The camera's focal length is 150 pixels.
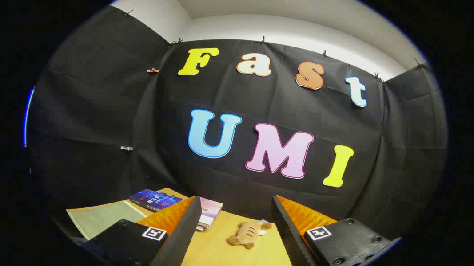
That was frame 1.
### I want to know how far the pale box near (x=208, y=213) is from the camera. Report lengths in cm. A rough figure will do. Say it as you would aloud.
fifty-six centimetres

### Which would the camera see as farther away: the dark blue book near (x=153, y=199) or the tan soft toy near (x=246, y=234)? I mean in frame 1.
the dark blue book

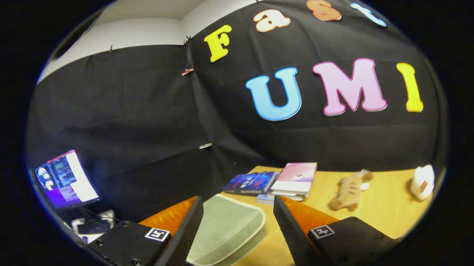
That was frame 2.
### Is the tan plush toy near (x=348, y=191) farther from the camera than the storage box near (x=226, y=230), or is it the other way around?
the tan plush toy

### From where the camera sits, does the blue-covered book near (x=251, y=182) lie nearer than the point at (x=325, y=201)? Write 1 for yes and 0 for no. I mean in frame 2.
0

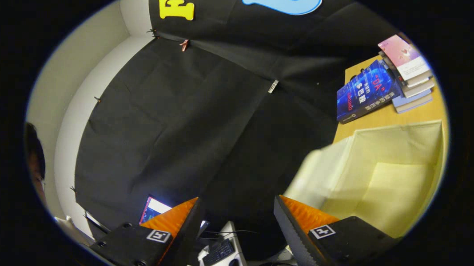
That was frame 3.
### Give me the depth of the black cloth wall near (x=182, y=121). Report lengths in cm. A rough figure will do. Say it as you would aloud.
eighty centimetres

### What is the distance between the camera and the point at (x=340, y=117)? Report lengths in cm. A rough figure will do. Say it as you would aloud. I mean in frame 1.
seventy-six centimetres

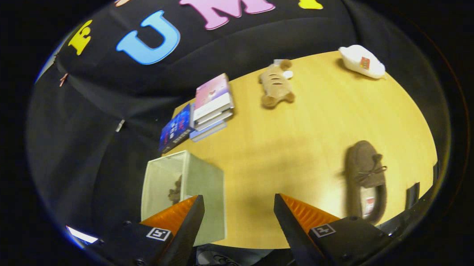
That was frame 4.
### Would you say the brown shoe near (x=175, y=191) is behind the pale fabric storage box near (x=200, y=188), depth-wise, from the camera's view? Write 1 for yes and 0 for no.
1

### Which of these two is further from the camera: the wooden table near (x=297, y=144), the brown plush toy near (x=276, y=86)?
the brown plush toy

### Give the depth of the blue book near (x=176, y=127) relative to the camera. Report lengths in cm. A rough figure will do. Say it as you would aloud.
sixty-three centimetres

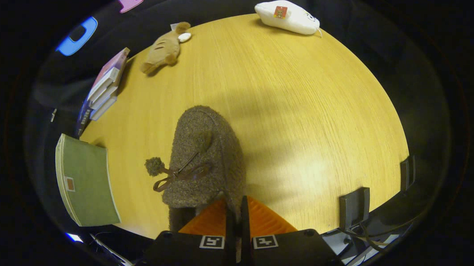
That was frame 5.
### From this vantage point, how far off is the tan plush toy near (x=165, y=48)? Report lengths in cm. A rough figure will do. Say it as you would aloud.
thirty centimetres

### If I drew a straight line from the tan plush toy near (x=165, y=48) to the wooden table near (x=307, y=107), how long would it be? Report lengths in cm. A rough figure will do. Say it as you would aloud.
forty centimetres

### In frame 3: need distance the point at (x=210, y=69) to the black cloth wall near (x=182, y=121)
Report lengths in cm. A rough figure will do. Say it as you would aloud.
forty-four centimetres

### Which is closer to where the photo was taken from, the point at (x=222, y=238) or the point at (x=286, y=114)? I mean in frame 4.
the point at (x=222, y=238)

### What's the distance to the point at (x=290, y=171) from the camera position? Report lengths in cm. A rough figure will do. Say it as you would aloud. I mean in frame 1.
seventy-eight centimetres

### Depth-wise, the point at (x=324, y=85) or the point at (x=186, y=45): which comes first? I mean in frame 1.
the point at (x=324, y=85)

